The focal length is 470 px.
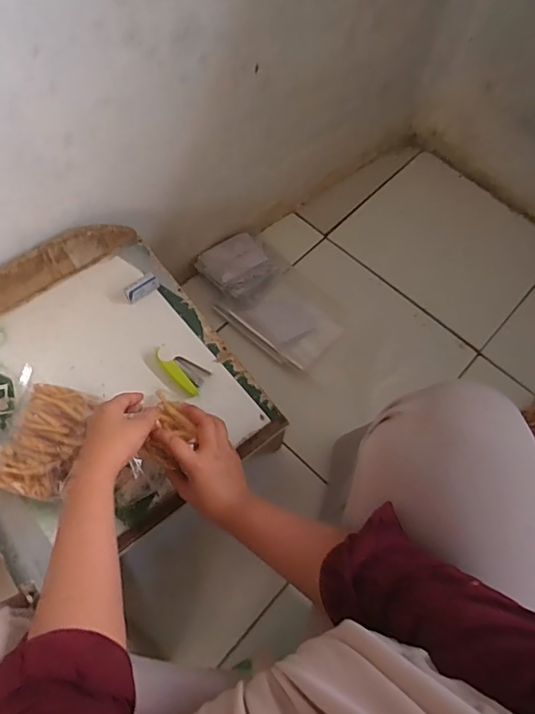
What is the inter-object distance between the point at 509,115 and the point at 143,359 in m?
0.88

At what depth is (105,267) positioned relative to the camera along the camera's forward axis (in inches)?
29.44

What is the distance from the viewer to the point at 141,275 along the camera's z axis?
0.74 metres

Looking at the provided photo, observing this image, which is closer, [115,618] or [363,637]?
[363,637]

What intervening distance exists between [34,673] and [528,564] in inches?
16.75

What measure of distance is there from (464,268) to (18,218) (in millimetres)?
884

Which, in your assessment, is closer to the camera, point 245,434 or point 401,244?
point 245,434

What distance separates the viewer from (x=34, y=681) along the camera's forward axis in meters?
0.33

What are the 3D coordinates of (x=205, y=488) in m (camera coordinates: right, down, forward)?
(-0.069, 0.147, 0.525)

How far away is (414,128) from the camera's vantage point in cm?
111.7

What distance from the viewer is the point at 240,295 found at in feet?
2.92

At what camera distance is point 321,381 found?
85.6 cm

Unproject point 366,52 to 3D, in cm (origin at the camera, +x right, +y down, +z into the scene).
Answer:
(17.7, -54.6, 83.3)

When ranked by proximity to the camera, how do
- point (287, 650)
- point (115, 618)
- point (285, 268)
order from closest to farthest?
1. point (115, 618)
2. point (287, 650)
3. point (285, 268)

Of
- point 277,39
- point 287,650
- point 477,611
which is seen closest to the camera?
point 477,611

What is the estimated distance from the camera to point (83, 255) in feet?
2.37

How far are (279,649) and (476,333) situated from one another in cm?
73.9

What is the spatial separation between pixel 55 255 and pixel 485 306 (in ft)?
2.81

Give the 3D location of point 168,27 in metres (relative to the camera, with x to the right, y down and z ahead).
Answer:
(-0.121, -0.402, 0.567)

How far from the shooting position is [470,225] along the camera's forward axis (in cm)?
104.3

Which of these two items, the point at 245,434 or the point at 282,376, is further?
the point at 282,376

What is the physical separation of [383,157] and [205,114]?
1.738 ft

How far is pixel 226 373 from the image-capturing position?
0.69 meters
